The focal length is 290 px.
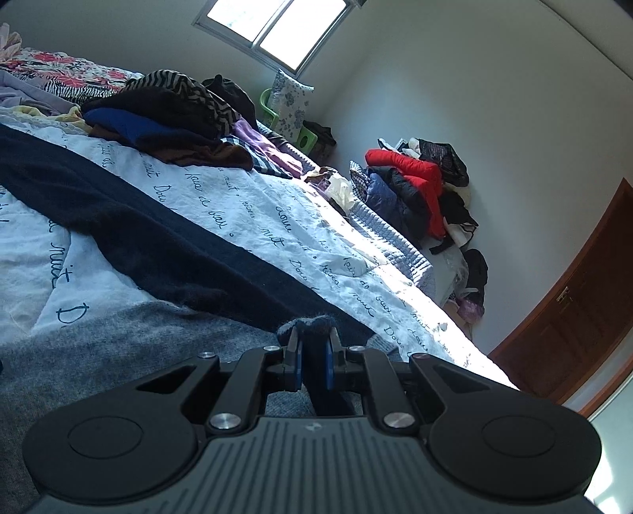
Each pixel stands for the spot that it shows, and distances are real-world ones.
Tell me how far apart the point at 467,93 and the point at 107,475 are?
276.2 cm

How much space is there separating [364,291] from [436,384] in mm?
361

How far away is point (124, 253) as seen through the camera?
20.7 centimetres

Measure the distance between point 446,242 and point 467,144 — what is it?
91.6cm

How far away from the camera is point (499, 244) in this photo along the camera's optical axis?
77.26 inches

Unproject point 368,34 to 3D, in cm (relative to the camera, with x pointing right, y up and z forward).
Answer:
(53.7, 221.2, 219.8)

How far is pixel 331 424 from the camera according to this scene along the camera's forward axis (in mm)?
55

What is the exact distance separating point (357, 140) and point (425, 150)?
900mm

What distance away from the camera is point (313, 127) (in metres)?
2.47

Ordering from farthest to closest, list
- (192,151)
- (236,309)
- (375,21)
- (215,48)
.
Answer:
1. (375,21)
2. (215,48)
3. (192,151)
4. (236,309)

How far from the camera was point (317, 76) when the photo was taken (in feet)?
7.55

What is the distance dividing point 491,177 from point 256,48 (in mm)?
2051

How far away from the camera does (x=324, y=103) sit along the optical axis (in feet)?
8.51

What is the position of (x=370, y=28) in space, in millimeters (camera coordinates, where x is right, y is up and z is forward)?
(551, 2257, 2135)

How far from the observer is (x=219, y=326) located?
0.700 ft

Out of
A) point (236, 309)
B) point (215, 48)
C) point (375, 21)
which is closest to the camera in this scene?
point (236, 309)

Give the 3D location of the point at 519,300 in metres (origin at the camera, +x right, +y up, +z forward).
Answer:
(1.618, -0.290, 1.899)

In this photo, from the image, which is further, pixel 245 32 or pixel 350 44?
pixel 350 44

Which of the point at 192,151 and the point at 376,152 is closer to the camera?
the point at 192,151

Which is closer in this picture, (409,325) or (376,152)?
(409,325)

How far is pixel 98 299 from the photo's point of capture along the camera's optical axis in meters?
0.16

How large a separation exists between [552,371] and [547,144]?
6.039ft

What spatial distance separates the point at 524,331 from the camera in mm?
1860
